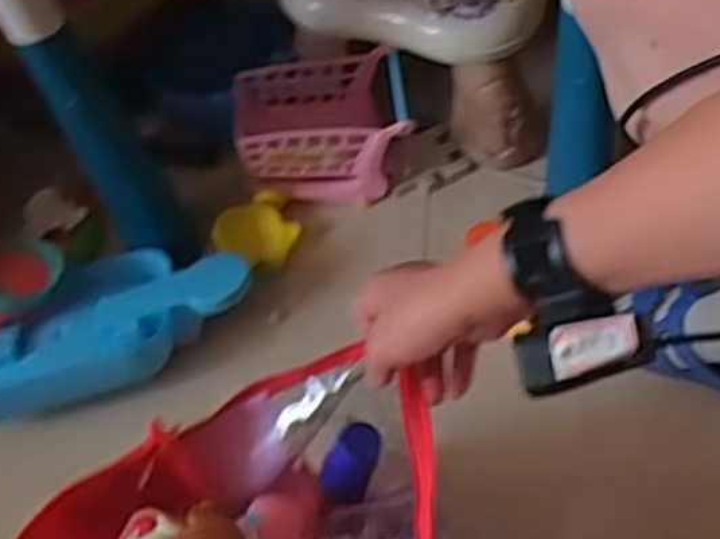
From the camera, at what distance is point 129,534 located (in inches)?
21.69

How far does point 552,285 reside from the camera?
1.506 feet

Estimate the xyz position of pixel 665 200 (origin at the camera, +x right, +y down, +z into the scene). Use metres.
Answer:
(0.146, -0.032, 0.417)

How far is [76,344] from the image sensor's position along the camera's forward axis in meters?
0.885

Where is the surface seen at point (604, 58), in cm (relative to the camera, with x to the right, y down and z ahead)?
(13.4, -11.5, 47.2)

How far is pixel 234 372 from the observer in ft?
2.984

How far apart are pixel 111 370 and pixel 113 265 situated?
12.6 centimetres

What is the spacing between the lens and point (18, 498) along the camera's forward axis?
2.834 feet

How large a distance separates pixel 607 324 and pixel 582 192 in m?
0.067

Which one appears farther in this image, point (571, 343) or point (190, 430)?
point (190, 430)

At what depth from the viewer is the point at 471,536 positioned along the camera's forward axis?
76.9 centimetres

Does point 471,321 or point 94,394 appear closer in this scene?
point 471,321

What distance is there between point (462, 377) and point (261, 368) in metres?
0.373

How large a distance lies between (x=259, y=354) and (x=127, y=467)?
1.070ft

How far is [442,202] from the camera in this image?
0.982 metres

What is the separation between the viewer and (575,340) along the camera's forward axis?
0.456 meters

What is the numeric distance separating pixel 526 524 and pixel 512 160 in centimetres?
38.4

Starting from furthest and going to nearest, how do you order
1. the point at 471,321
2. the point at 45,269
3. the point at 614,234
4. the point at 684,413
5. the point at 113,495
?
the point at 45,269 → the point at 684,413 → the point at 113,495 → the point at 471,321 → the point at 614,234

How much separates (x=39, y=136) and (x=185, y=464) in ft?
2.219

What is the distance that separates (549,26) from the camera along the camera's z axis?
3.123 ft

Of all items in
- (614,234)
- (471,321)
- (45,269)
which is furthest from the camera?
(45,269)

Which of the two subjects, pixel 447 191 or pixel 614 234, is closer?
pixel 614 234

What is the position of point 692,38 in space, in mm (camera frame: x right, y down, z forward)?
(164, -113, 420)
